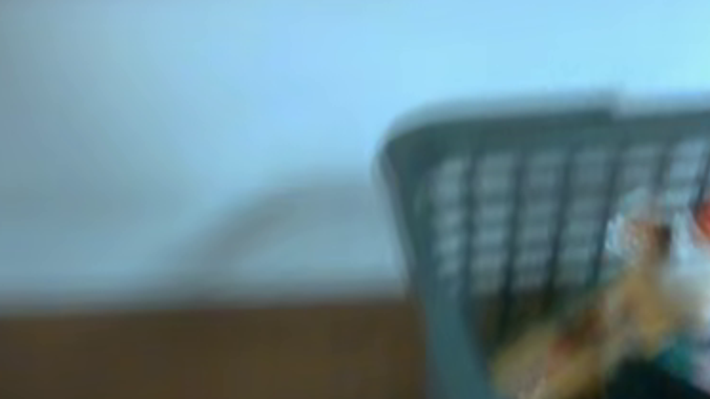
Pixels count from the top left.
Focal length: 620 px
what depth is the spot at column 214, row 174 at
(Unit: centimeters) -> around 64.8 cm
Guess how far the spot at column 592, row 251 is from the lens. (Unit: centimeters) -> around 52.3 cm
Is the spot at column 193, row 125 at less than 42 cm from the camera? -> no
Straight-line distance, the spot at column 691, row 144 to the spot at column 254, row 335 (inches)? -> around 17.4 in
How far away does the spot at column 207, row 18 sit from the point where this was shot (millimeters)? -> around 557 mm
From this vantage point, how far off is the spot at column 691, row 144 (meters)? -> around 0.478 m
